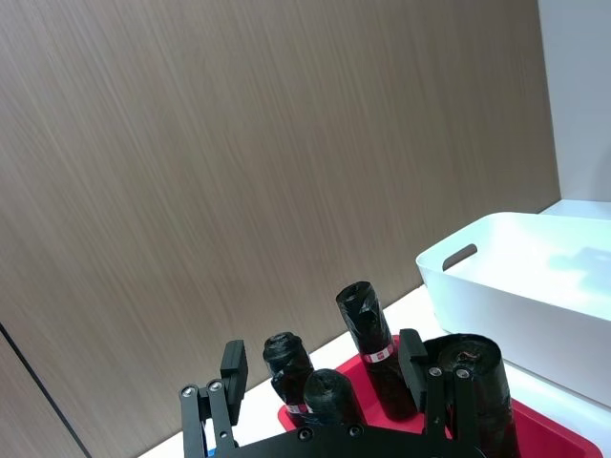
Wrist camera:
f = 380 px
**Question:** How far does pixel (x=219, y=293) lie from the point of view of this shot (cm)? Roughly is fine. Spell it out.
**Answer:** Fifty-three centimetres.

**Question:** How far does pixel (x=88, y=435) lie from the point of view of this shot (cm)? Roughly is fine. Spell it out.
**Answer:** Forty-eight centimetres.

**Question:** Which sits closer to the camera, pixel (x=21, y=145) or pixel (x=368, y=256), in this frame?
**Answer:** Pixel (x=21, y=145).

